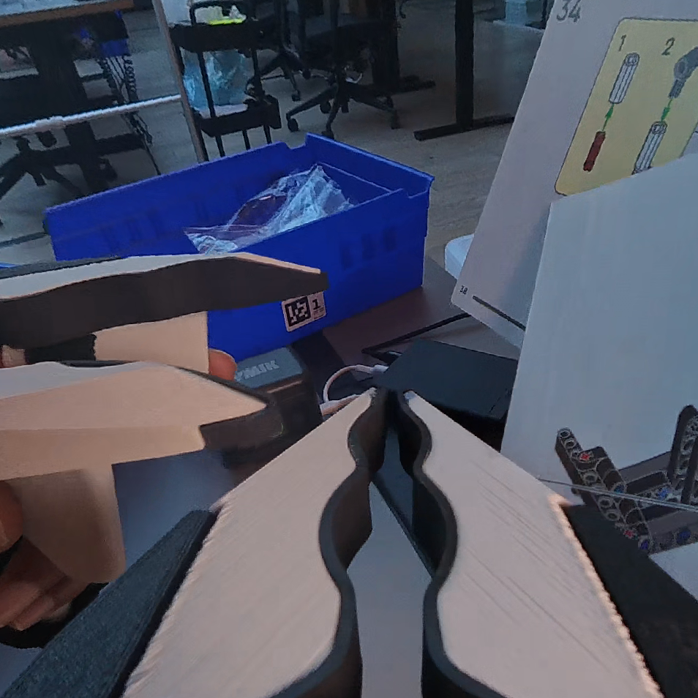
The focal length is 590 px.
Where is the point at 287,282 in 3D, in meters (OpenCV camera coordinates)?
(-0.017, -0.018, 0.187)

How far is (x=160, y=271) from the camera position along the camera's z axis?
0.602 ft

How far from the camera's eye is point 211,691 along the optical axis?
0.06 meters

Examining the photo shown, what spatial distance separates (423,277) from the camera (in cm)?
61.2

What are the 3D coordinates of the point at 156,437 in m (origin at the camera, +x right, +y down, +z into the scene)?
(-0.037, 0.019, 0.119)

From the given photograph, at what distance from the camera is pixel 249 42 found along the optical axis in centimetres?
240.1

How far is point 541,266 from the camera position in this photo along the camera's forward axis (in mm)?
192

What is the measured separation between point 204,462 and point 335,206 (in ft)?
0.94

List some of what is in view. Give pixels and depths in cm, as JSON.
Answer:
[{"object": "lifted page", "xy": [684, 323], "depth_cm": 14.5}, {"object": "blue bin", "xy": [363, 238], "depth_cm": 52.5}, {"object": "plastic bag", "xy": [280, 209], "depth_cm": 62.3}]

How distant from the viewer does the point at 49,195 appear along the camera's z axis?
315.4 centimetres

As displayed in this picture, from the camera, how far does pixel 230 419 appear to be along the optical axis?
118 millimetres

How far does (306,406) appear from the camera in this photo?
402mm
